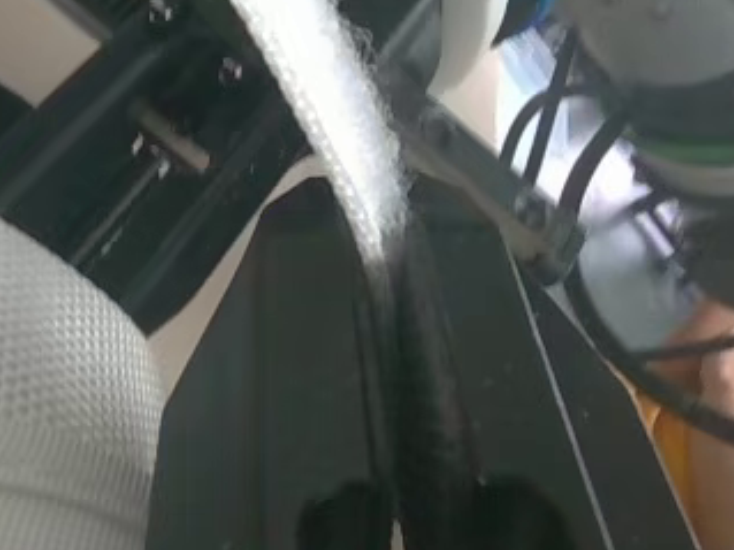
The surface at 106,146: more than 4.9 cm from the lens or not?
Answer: yes
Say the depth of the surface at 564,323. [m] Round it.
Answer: That's 0.07 m.
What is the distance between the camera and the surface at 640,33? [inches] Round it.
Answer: I'd say 8 in.
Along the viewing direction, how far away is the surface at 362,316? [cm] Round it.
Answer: 7 cm.
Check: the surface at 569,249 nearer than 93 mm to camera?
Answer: no
